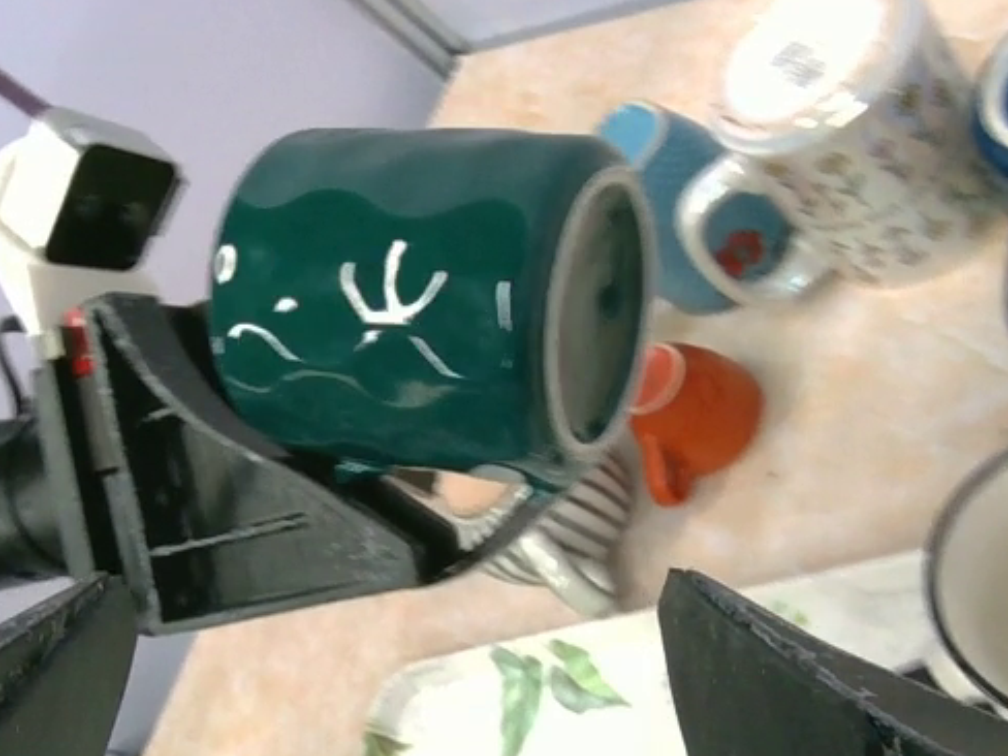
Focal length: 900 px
- Once the image is turned upside down by a half-turn rotation, is the orange mug seen at (695,403) on the left or right of the dark green ceramic mug seen at (434,255)?
= left
- Suppose the picture is reflected across a vertical line. Would the orange mug seen at (695,403) then sit to the left or right of the dark green ceramic mug seen at (434,255)?
= left
- If a horizontal line swept down the image from its top edge, which would it touch first, the dark green ceramic mug seen at (434,255) or the orange mug seen at (695,403)?
= the dark green ceramic mug
